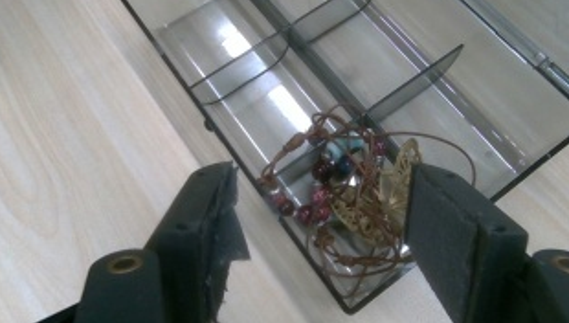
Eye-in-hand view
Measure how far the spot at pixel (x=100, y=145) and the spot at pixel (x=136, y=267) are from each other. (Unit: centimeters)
The vector from the spot at pixel (x=100, y=145) to the spot at pixel (x=136, y=267) has a length of 16.0 centimeters.

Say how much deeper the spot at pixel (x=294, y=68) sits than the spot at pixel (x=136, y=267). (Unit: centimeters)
The distance from the camera to the spot at pixel (x=294, y=68) minus the distance to the spot at pixel (x=136, y=267) comes out to 14.9 centimeters.

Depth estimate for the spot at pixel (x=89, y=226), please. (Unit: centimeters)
From where the picture was taken, the spot at pixel (x=89, y=226) is about 19.3 centimeters away.

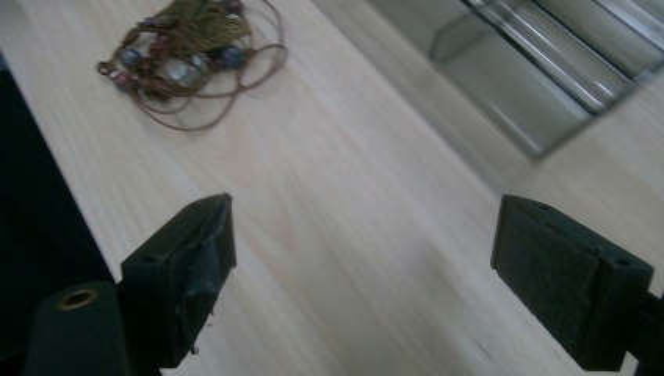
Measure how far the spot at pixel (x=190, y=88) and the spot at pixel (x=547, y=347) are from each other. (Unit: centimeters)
The vector from the spot at pixel (x=190, y=88) to the spot at pixel (x=547, y=347) has a length of 17.5 centimeters.

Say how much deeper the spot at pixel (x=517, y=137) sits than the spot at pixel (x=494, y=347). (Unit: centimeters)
The distance from the camera to the spot at pixel (x=517, y=137) minus the distance to the spot at pixel (x=494, y=347) comes out to 2.5 centimeters.

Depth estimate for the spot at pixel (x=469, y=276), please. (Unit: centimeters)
From where the picture was taken, the spot at pixel (x=469, y=276) is about 12.6 centimeters away.

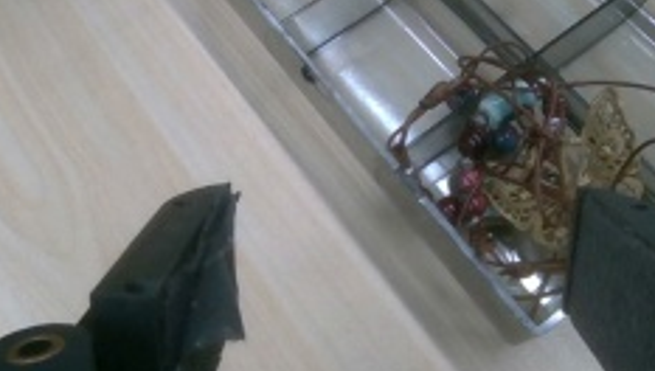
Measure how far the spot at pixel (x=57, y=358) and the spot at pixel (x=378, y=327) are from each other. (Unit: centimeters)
The vector from the spot at pixel (x=57, y=358) to the spot at pixel (x=378, y=327) has a length of 13.0 centimeters.

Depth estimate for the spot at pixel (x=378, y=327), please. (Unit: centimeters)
From where the picture was taken, the spot at pixel (x=378, y=327) is about 18.4 centimeters away.

